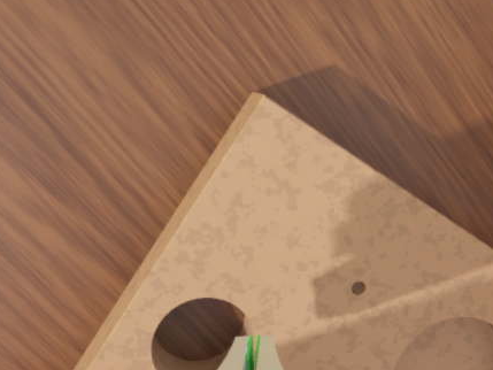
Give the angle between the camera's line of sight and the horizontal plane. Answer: Around 76°.
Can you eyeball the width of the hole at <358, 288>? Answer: Around 0.2 in.
